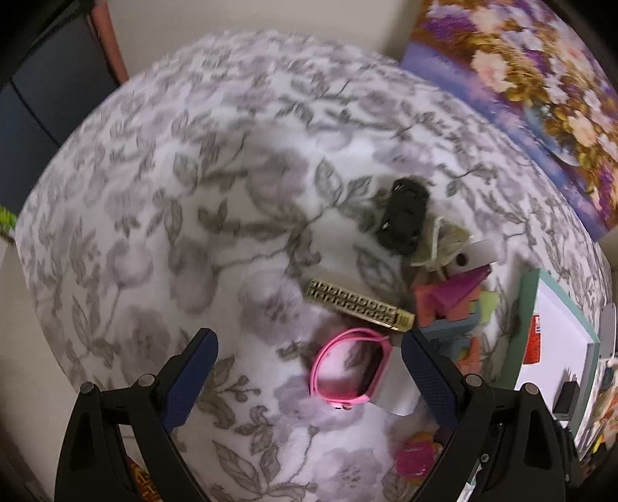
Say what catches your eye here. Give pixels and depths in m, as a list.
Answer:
- floral cloth [192,192]: 0.196 m

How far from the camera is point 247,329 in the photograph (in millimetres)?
165

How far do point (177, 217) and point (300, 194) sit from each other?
4.47 inches

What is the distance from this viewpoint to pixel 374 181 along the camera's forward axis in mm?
208

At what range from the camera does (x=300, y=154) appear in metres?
0.211

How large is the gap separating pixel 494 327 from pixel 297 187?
23.1cm

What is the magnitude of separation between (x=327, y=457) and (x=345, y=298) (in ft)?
0.418

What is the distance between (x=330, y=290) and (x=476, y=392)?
0.113 m

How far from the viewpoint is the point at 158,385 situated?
6.3 centimetres

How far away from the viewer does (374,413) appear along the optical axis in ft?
0.493

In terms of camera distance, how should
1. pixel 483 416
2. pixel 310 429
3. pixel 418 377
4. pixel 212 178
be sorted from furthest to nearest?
pixel 212 178, pixel 310 429, pixel 418 377, pixel 483 416

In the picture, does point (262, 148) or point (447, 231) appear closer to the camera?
point (447, 231)

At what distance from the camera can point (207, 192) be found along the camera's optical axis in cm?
19.6

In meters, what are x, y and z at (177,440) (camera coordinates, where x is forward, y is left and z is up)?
(0.133, 0.108, -0.145)

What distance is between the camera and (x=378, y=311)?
6.17 inches

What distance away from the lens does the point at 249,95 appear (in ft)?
0.793

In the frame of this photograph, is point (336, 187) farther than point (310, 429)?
Yes

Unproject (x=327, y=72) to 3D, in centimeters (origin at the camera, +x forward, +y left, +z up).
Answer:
(26.7, -2.9, 28.9)
